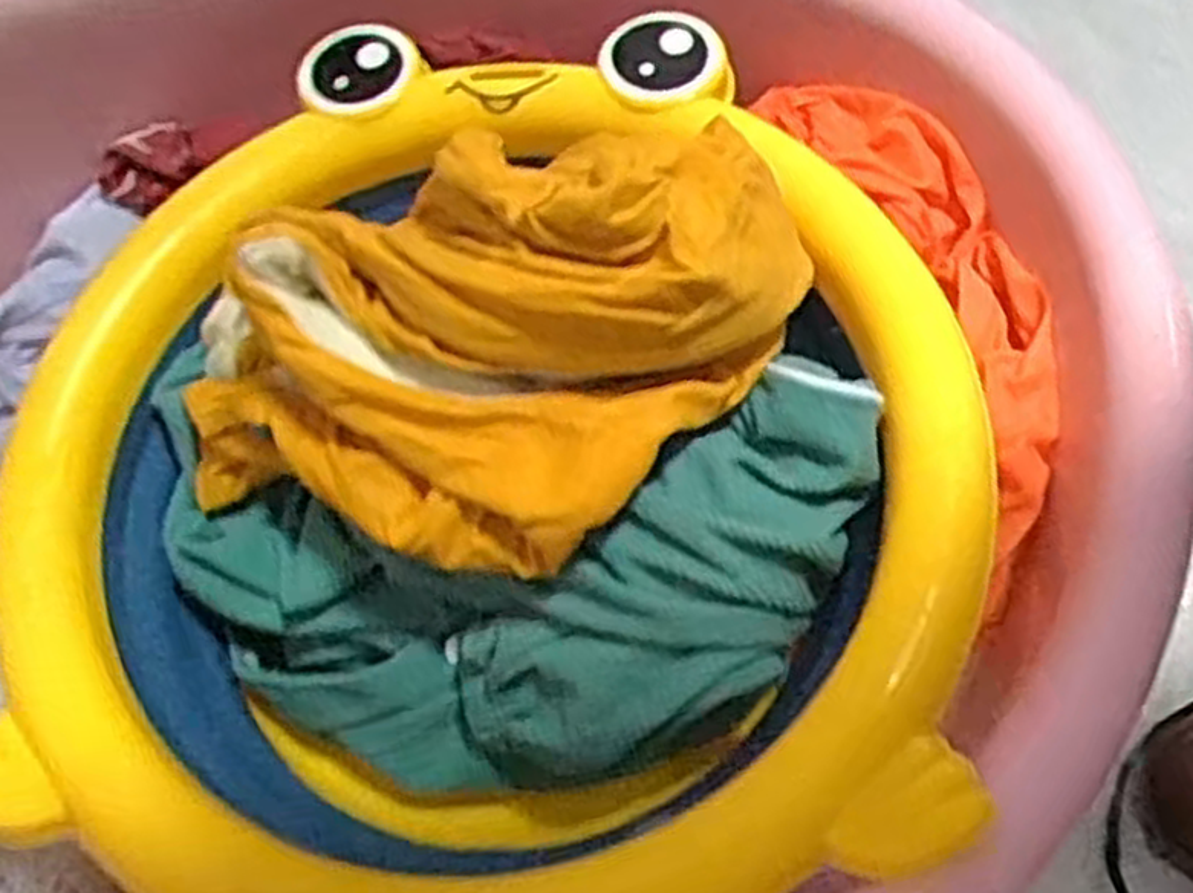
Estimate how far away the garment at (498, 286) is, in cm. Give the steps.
Opposite edges: (225, 282), (813, 282)
True span ≈ 16.9 cm
Apparent span = 813 - 225 = 588 px
Focal length ≈ 1190 px
Distance from the camera = focal length × true span / apparent span = 1190 × 16.9 / 588 = 34.2 cm
